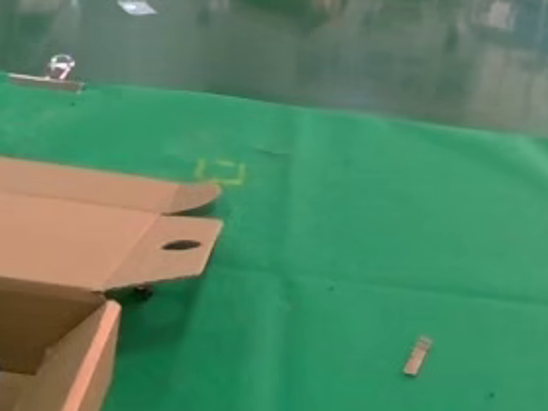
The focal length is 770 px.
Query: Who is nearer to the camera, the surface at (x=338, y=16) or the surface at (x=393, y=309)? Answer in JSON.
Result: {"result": "surface at (x=393, y=309)"}
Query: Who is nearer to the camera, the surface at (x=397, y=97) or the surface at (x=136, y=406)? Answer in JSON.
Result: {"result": "surface at (x=136, y=406)"}
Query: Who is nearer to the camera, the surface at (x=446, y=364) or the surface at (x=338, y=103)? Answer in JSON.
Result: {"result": "surface at (x=446, y=364)"}
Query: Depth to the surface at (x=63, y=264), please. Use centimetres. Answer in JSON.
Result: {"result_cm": 42.0}
